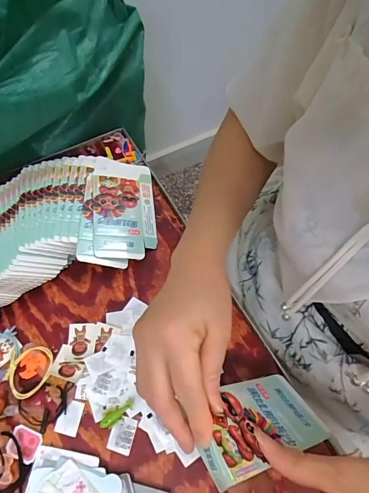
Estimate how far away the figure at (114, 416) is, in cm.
35.0
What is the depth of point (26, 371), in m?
0.370
